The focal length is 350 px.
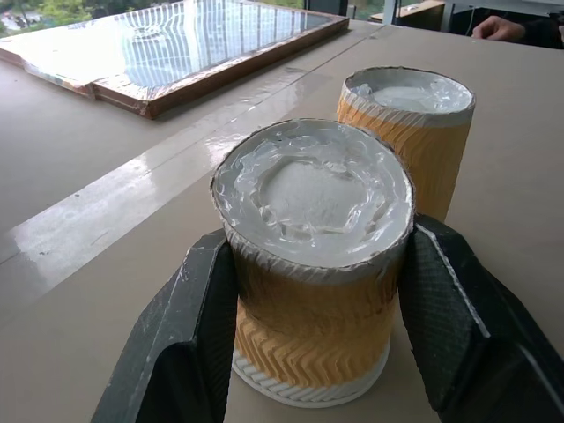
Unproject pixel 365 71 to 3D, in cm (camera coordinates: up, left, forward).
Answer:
(6.3, -3.7, 15.6)

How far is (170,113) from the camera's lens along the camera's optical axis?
0.318m

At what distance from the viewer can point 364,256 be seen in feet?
0.258

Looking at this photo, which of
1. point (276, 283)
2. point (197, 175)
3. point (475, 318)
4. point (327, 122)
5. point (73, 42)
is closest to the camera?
point (475, 318)

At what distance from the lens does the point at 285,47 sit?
44.2cm

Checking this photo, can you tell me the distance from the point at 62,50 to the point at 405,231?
51.1cm

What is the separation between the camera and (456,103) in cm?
14.3

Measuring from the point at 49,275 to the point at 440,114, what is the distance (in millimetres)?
193

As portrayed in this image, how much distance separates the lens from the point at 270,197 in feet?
0.309

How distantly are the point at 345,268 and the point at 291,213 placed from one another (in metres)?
0.022

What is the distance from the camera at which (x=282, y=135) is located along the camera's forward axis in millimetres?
112

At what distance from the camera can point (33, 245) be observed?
188mm

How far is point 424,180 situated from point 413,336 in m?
0.084

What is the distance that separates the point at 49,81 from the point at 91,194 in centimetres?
24.2

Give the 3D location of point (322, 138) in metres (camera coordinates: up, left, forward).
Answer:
(0.024, -0.013, 0.113)

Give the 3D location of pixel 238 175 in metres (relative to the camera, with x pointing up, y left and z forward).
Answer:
(0.010, 0.013, 0.098)

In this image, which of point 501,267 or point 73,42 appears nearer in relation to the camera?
point 501,267

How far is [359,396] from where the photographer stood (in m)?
0.120

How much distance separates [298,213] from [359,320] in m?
0.032

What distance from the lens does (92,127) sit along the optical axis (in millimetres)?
299

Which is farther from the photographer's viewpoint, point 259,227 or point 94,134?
point 94,134

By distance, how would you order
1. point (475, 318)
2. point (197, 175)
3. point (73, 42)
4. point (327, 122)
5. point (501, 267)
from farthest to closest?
point (73, 42) → point (197, 175) → point (501, 267) → point (327, 122) → point (475, 318)

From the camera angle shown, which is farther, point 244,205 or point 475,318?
point 244,205
